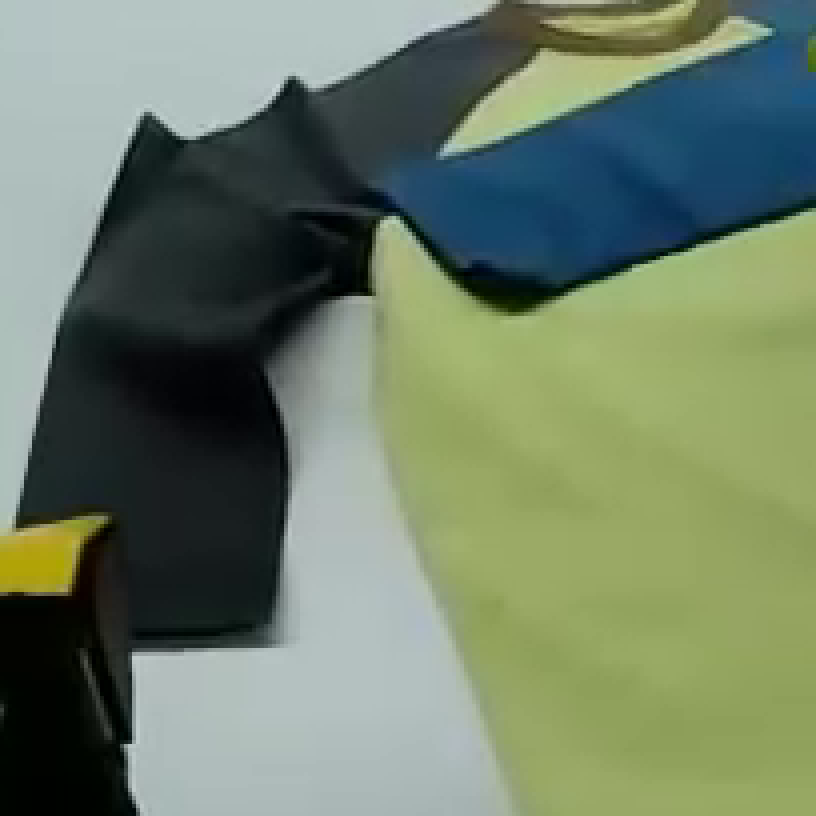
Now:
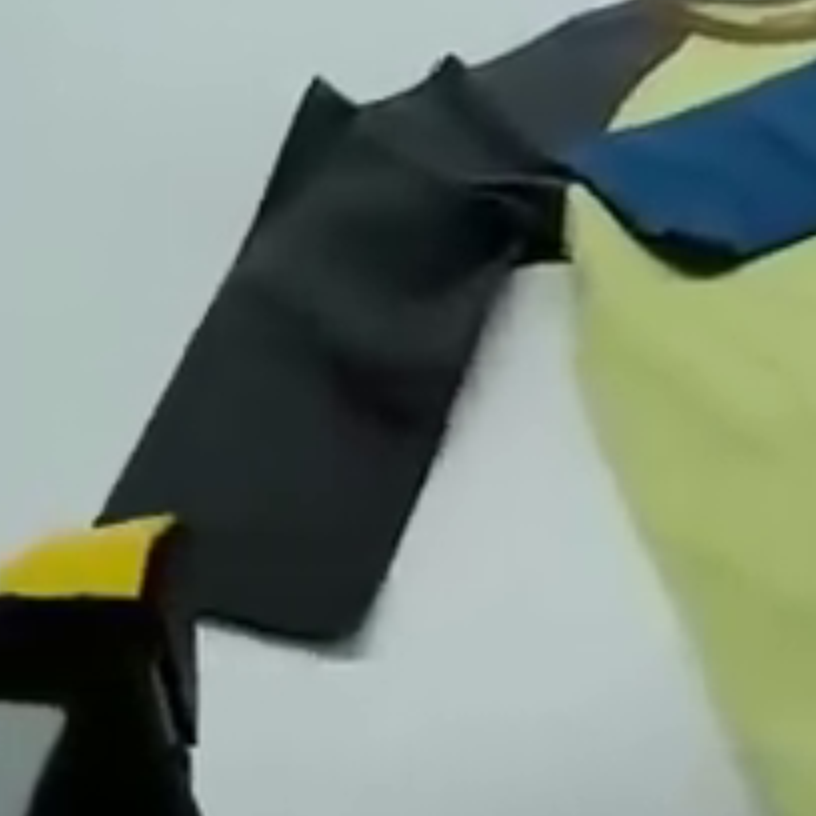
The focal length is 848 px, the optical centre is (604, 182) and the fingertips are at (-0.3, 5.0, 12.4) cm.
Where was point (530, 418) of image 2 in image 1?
[338, 461]
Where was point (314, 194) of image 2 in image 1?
[141, 229]
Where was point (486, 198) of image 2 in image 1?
[305, 229]
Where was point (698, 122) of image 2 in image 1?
[532, 143]
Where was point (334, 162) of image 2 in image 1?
[160, 197]
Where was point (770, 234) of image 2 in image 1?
[588, 263]
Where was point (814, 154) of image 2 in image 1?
[648, 174]
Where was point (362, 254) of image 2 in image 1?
[187, 289]
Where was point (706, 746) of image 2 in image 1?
[494, 806]
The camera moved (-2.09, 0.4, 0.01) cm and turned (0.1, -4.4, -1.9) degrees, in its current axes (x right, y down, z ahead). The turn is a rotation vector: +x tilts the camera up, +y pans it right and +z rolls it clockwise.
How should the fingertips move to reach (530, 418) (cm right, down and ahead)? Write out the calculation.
Match in image 1: (338, 461)
Lens distortion: too large to triangulate
Estimated depth ≈ 24.5 cm
Right of the camera ≈ -2.2 cm
Down from the camera ≈ 7.0 cm
Offset = (right, down, depth) − fingertips = (-2.2, 7.0, 24.5) − (-0.3, 5.0, 12.4) = (-1.9, 2.0, 12.1) cm
Is that point where the fingertips would close? no
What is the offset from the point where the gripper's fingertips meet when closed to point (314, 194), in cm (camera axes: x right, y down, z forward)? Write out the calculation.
Match in image 1: (141, 229)
Lens distortion: too large to triangulate
Estimated depth ≈ 30.6 cm
Right of the camera ≈ -10.9 cm
Down from the camera ≈ 0.4 cm
Offset = (right, down, depth) − fingertips = (-10.9, 0.4, 30.6) − (-0.3, 5.0, 12.4) = (-10.6, -4.6, 18.2) cm
Is that point where the fingertips would close? no
